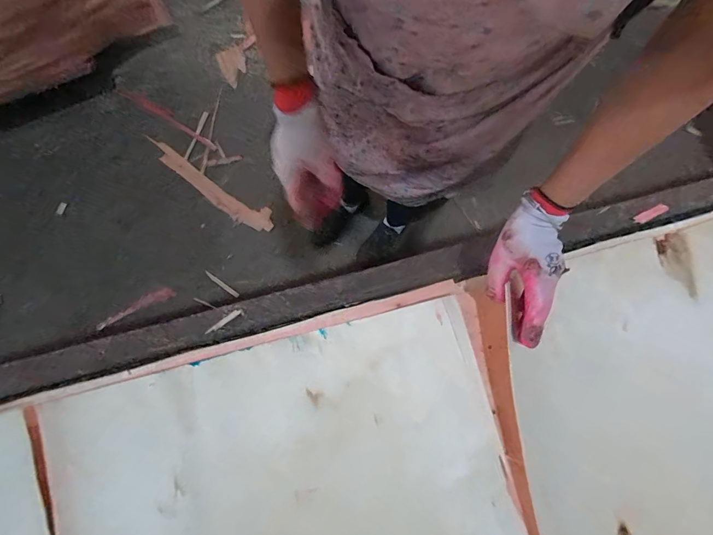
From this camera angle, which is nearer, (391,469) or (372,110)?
(391,469)

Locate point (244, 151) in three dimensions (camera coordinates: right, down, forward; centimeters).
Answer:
(-45.4, -47.2, 149.7)

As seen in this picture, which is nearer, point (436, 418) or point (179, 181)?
point (436, 418)

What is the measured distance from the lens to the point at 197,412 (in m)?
0.548

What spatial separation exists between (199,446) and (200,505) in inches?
3.09

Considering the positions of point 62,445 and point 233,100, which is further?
point 233,100

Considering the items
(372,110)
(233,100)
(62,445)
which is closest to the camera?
(62,445)

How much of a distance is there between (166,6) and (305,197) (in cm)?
152.2

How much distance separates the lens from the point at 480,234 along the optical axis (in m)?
1.378

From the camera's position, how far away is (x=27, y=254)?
127.5 centimetres

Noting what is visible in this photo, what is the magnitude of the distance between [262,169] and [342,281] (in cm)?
97.3

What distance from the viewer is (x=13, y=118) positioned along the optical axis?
1.315 meters

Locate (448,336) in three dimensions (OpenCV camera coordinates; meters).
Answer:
(0.143, 0.106, 0.572)

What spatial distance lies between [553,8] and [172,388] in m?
0.617

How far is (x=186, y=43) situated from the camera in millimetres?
1552

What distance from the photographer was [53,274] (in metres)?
1.288

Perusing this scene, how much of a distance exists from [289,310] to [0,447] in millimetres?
443

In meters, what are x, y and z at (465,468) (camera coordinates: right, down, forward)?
(0.160, 0.297, 0.544)

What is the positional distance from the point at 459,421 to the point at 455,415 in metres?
0.010

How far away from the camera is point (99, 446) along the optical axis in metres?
0.519

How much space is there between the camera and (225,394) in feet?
1.835

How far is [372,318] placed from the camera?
0.591 meters

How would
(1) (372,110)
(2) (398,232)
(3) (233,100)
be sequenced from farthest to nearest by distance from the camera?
(3) (233,100) > (2) (398,232) > (1) (372,110)
